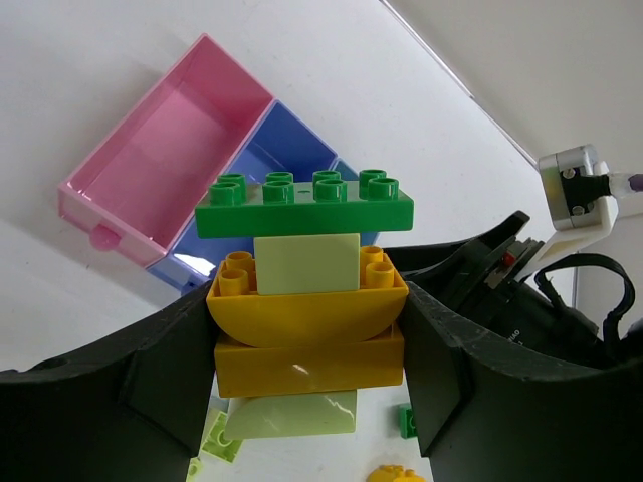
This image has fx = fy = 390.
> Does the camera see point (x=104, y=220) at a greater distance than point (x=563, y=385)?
Yes
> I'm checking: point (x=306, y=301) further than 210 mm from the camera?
No
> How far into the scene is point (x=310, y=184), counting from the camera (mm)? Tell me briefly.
I'd estimate 133 mm.
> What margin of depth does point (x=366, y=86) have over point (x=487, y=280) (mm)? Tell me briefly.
300 mm.
